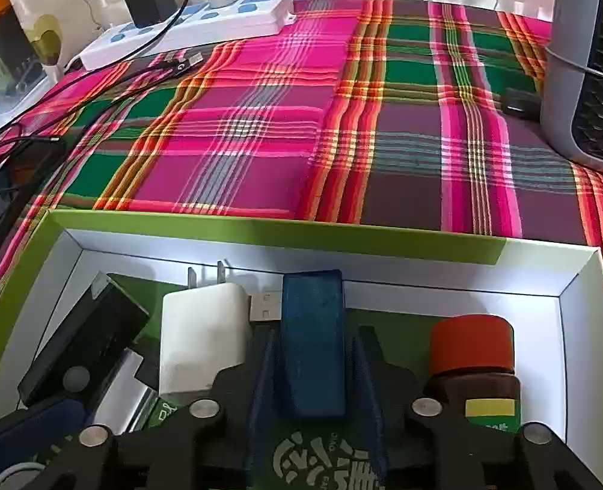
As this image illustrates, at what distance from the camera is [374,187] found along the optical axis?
174 millimetres

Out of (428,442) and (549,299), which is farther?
(549,299)

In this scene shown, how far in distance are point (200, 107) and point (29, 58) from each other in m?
0.36

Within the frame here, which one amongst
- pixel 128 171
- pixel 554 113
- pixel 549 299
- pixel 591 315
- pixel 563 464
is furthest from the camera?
pixel 128 171

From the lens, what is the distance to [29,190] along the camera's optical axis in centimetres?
22.3

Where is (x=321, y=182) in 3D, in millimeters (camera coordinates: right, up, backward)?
(10, 31, -180)

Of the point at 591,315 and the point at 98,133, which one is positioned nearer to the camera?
the point at 591,315

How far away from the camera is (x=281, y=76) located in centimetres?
24.9

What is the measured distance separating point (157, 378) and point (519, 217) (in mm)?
169

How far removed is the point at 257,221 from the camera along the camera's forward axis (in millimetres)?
127

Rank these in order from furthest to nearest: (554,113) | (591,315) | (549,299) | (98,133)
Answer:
(98,133) > (554,113) > (549,299) > (591,315)

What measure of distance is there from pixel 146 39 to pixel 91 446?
38.6 cm

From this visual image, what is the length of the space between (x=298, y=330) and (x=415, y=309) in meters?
0.04

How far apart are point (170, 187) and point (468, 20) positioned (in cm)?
31.2

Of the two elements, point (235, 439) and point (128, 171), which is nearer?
point (235, 439)

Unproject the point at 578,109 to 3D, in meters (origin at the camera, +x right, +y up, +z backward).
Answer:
(0.132, 0.065, -0.131)

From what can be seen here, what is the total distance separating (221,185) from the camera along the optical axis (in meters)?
0.19

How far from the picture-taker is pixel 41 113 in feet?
1.05

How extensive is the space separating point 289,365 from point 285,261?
41 mm

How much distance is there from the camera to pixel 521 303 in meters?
0.12

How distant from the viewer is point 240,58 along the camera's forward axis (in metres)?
0.28

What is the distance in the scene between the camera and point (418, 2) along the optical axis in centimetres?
31.8

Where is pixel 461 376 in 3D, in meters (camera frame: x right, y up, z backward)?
(0.044, -0.036, -0.090)
